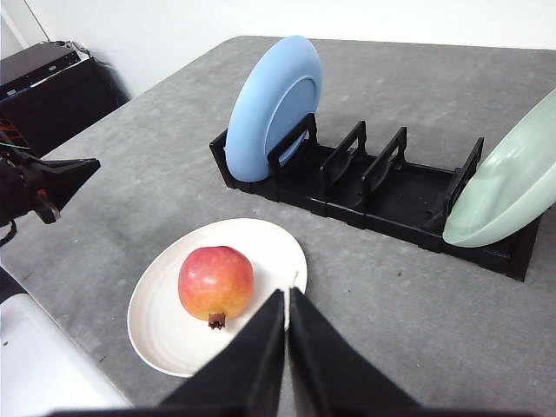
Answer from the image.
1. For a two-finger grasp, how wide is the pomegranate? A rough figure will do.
about 79 millimetres
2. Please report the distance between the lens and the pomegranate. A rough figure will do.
about 377 millimetres
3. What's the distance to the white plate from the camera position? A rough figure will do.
about 426 millimetres
